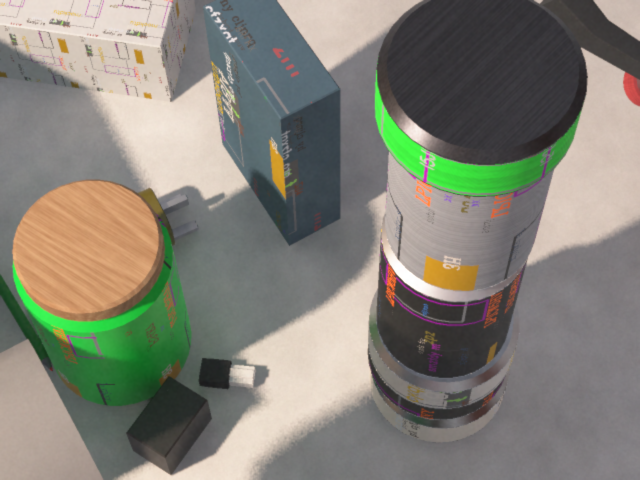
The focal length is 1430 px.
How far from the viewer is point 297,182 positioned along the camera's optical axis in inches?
34.33

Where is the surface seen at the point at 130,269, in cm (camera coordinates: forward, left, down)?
(77.7, 10.3, 1.6)

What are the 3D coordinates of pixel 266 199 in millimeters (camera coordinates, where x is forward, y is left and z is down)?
(933, 35, -26)

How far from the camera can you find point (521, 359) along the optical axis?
2.959 feet

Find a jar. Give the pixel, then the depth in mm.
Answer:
[103, 291], 771 mm

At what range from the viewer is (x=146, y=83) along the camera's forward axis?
97.5 centimetres

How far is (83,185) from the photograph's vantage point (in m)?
0.801

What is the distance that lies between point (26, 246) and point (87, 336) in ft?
0.196

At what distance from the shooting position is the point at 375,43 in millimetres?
1012

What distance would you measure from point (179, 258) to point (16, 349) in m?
0.332

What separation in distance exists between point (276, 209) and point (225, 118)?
0.068m

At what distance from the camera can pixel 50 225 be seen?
2.591 feet

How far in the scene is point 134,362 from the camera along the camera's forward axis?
0.832 metres

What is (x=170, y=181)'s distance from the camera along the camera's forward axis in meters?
0.963

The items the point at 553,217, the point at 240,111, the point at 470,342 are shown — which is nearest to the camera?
the point at 470,342

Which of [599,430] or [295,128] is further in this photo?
[599,430]

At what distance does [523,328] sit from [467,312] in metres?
0.219

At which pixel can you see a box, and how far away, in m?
(276, 113), 0.801 m

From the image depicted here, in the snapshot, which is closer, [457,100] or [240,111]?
[457,100]
